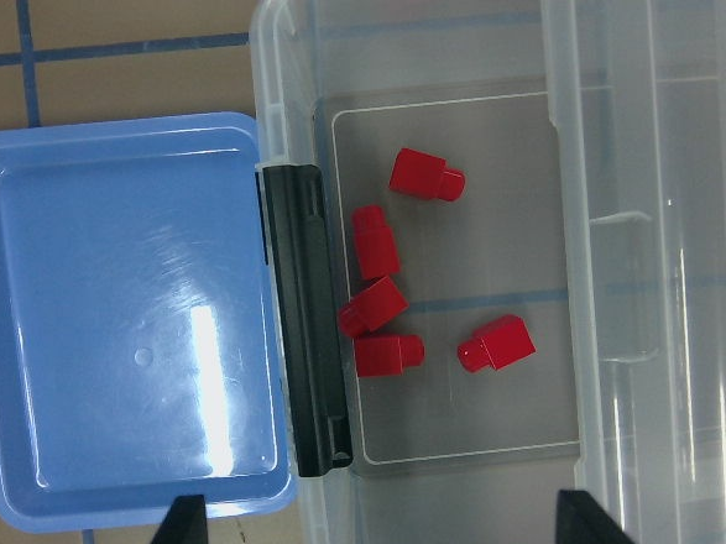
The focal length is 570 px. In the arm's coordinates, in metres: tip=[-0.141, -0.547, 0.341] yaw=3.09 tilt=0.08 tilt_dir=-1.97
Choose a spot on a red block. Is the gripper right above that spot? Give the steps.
Red block: pixel (499, 343)
Going straight down, the gripper lands at: (349, 386)
Gap right in the picture ~ 0.129 m
Gap up in the picture ~ 0.008 m
Picture right, in the arm's axes = (cos(yaw), sin(yaw)) = (cos(3.09), sin(3.09)) = (-0.999, 0.052)
Picture up, in the arm's axes = (-sin(yaw), cos(yaw)) = (-0.052, -0.999)
Move = gap right * picture right + gap up * picture up = 0.129 * (-0.999, 0.052) + 0.008 * (-0.052, -0.999) = (-0.129, -0.001) m
New position = tip + move = (-0.141, -0.547) + (-0.129, -0.001) = (-0.270, -0.548) m
Length of the move = sqrt((-0.129)**2 + (-0.001)**2) = 0.129 m
Lined up (within 0.02 m)? 0.129 >= 0.02, so no
